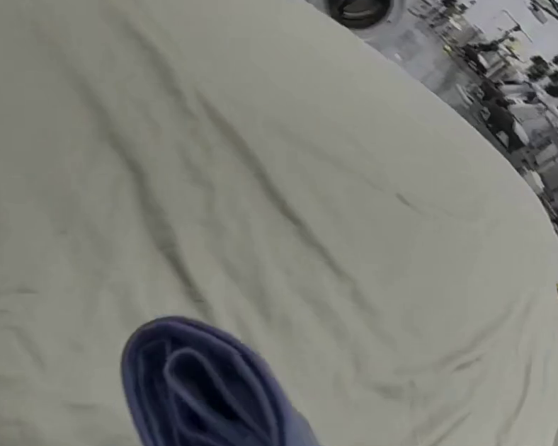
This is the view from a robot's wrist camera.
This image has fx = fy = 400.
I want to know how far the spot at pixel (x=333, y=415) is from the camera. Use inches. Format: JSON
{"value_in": 11.3}

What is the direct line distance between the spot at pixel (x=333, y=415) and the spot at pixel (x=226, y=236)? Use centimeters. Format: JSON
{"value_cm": 16.7}

